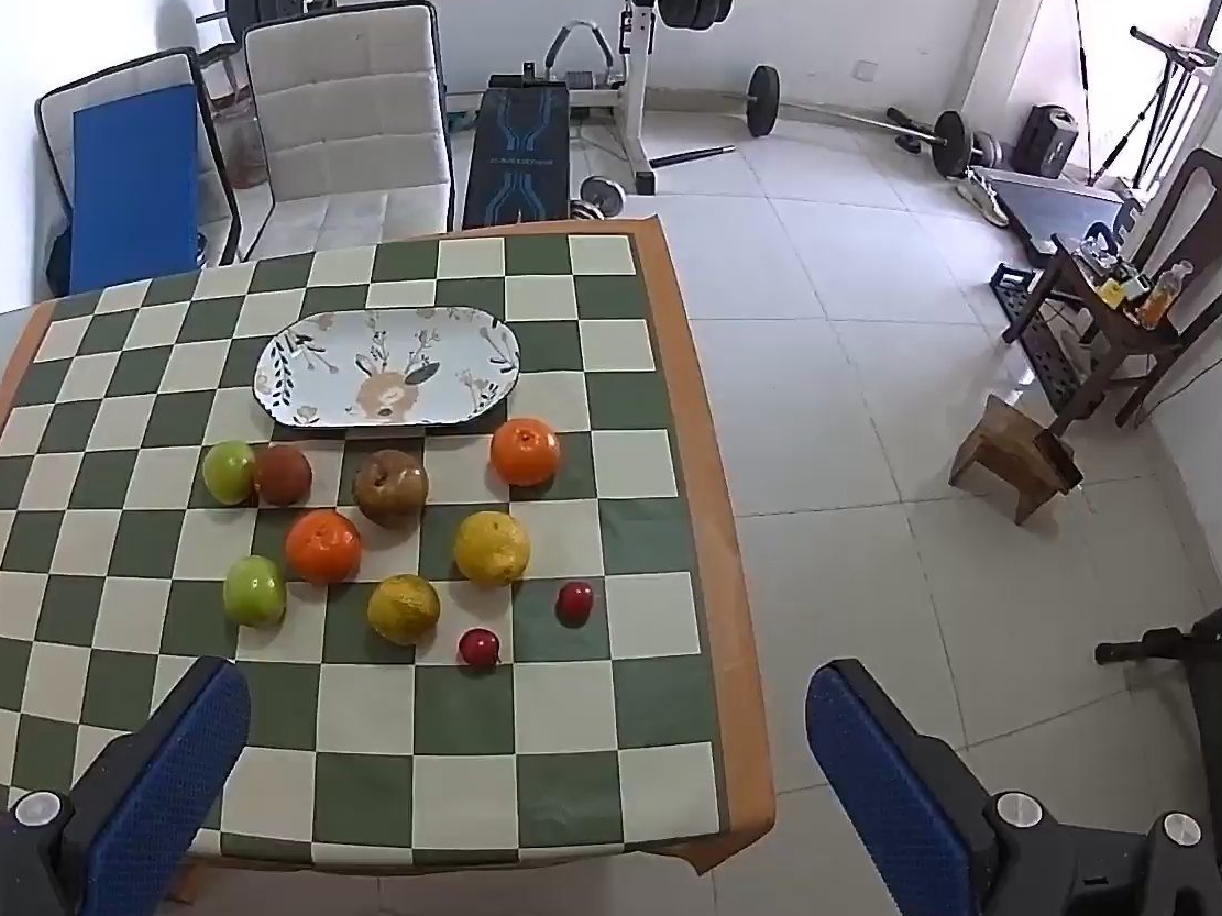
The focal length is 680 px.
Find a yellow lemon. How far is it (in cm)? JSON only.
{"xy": [490, 554], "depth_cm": 52.3}
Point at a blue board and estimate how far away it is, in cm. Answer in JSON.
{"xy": [135, 146], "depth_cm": 108.1}
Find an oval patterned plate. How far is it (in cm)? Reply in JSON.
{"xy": [367, 365], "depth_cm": 68.6}
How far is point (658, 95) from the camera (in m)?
2.310
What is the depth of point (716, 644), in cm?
53.1
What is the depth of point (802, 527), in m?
1.384
